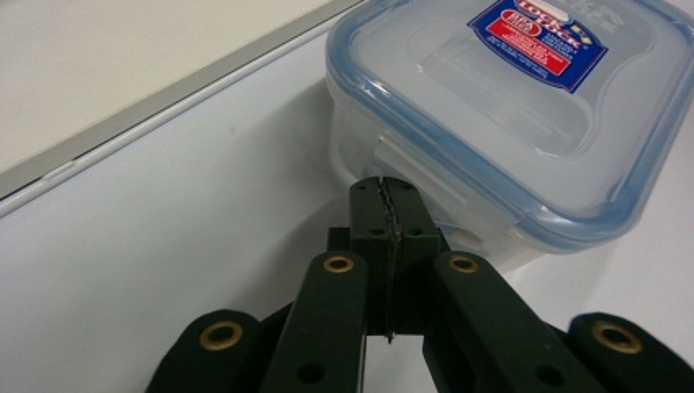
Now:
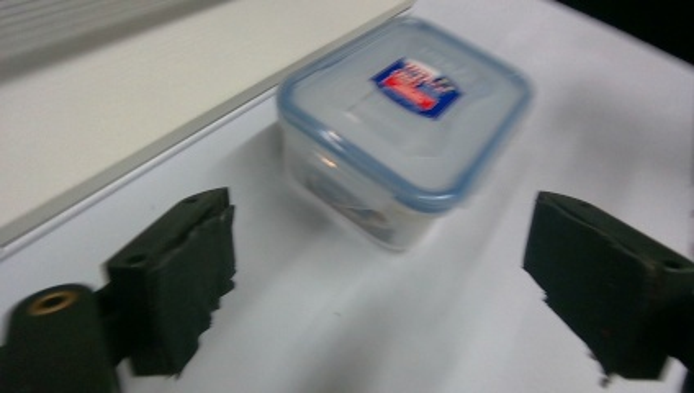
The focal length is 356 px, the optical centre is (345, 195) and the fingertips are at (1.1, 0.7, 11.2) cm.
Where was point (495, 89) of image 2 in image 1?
[651, 42]
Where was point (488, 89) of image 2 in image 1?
[641, 42]
